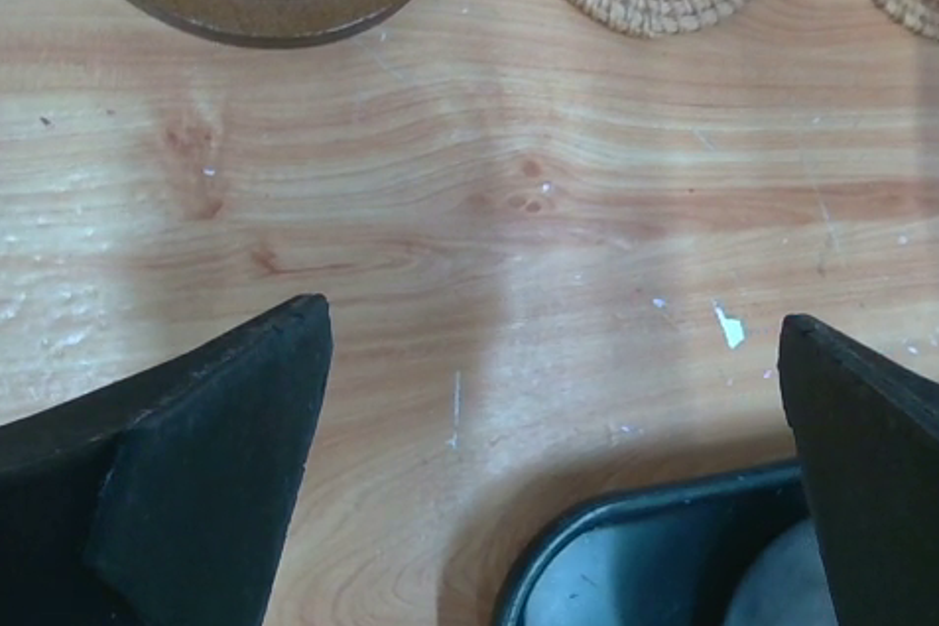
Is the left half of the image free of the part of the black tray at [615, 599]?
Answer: Yes.
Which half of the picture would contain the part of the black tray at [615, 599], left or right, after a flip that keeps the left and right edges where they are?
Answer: Right.
